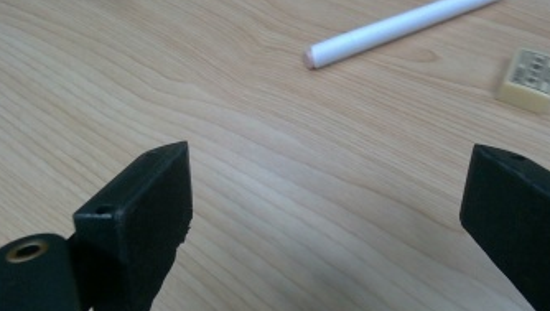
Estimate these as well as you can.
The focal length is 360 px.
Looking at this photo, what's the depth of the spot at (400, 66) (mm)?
~196 millimeters
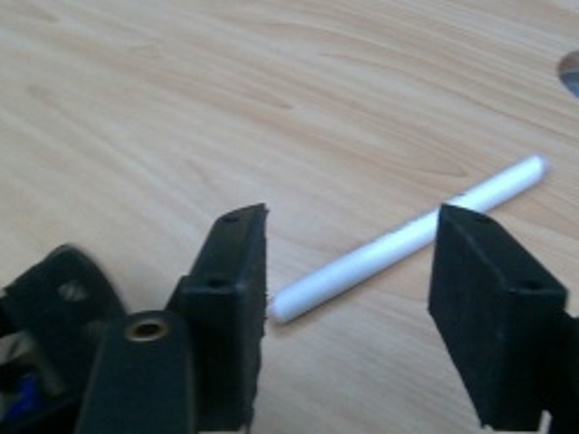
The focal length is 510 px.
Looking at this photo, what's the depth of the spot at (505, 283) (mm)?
~75 millimeters
